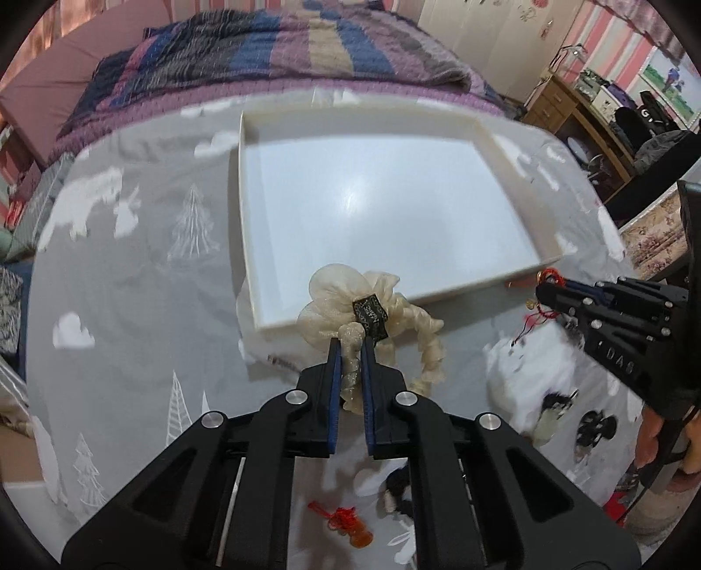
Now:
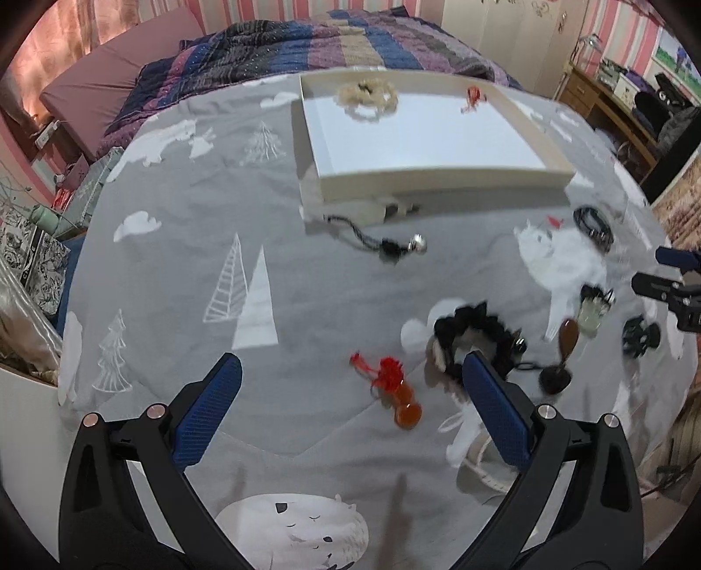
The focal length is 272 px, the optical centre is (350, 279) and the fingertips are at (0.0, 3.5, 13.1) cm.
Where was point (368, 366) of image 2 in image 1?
[324, 509]
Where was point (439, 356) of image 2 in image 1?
[389, 502]
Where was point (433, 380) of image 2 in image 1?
[383, 514]
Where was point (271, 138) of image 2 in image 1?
[202, 217]
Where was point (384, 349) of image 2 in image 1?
[338, 494]
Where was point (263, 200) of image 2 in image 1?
[196, 324]
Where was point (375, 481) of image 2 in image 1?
out of view
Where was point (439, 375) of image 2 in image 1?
[389, 512]
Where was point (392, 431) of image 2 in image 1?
[348, 548]
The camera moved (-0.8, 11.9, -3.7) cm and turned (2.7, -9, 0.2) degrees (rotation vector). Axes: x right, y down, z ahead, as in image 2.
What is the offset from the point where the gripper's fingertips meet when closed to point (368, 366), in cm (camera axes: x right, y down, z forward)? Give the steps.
Same point in image 1: (324, 509)
Lens distortion: too large to triangulate
Depth by eye ~ 17.8 cm
Right of the camera ~ 1.2 cm
Down from the camera ~ 5.9 cm
From the fingertips = (right, down, depth) - fingertips = (1.2, 5.9, 17.8) - (0.0, 3.5, 13.1) = (1.2, 2.4, 4.7) cm
Is that point where the fingertips would close? no
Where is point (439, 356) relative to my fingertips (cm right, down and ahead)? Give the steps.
Same point in image 1: (389, 502)
Lens distortion: too large to triangulate
Depth by eye ~ 17.3 cm
Right of the camera ~ 6.1 cm
Down from the camera ~ 5.2 cm
From the fingertips = (right, down, depth) - fingertips = (6.1, 5.2, 17.3) - (0.0, 3.5, 13.1) = (6.1, 1.7, 4.2) cm
Is that point where the fingertips would close? no
